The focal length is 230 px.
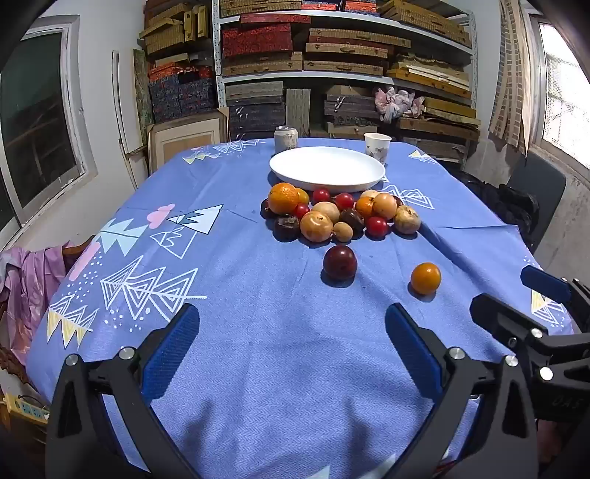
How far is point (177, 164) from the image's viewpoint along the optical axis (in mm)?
621

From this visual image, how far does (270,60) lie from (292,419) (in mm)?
1601

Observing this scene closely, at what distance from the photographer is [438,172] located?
21.08 inches

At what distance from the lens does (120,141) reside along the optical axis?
1094mm

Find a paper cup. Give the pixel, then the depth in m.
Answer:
(377, 147), 0.507 m

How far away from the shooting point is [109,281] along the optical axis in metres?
0.261

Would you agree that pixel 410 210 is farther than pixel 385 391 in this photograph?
Yes

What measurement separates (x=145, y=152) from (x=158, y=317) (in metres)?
1.692

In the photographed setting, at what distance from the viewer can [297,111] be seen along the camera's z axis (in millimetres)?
1356

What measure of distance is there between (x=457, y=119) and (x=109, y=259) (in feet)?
6.278

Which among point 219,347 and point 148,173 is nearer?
point 219,347

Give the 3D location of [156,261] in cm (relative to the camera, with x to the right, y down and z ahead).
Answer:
(-20.0, 2.8, 29.5)

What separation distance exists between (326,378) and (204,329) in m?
0.133

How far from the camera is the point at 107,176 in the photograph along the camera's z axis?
1.050 m

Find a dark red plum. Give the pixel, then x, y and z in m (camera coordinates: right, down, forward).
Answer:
[339, 262], at (0.054, 0.023, 0.250)

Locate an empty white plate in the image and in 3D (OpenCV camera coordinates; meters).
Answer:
[328, 168], at (0.087, -0.177, 0.517)

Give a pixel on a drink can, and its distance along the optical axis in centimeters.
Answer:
(285, 139), 55.3 centimeters

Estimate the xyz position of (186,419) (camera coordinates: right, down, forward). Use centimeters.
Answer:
(-9.0, 15.2, 13.4)

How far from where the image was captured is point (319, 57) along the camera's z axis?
1093 millimetres

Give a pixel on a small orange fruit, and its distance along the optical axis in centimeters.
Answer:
(425, 278), 23.0 centimeters

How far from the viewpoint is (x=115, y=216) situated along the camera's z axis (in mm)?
398

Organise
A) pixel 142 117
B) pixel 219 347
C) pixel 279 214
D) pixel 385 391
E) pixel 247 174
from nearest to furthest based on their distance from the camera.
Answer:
pixel 385 391
pixel 219 347
pixel 279 214
pixel 247 174
pixel 142 117
